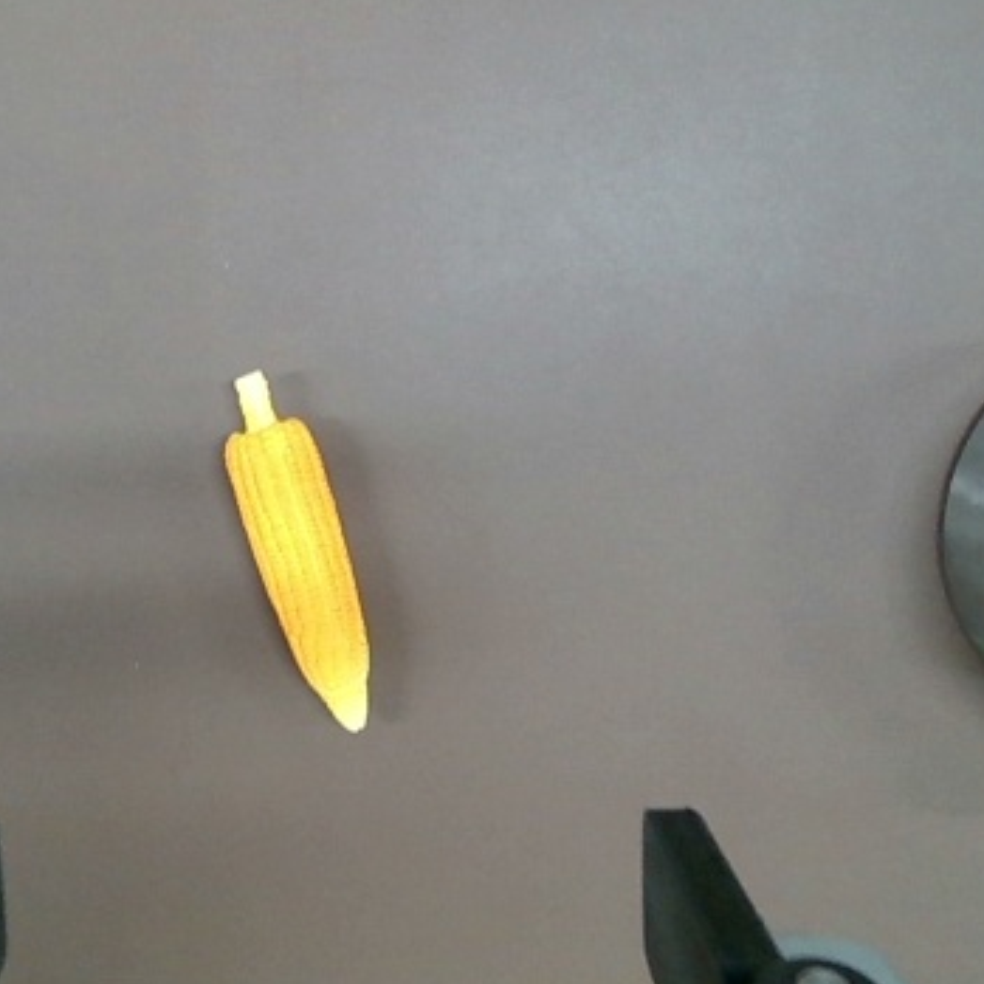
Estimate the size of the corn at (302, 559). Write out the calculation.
Actual size: about 21.0 cm
Edges: (246, 377), (357, 732)
Size in the image = sqrt((357 - 246)^2 + (732 - 377)^2) = 372 px
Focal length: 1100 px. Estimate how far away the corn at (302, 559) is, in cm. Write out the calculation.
Distance from the camera = focal length * actual size / size in the image = 1100 * 21.0 / 372 = 62.1 cm
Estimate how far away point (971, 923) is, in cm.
64.0
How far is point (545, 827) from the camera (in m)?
0.645
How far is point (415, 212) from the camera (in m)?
0.608
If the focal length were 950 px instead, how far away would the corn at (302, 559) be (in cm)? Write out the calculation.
Distance from the camera = focal length * actual size / size in the image = 950 * 21.0 / 372 = 53.6 cm
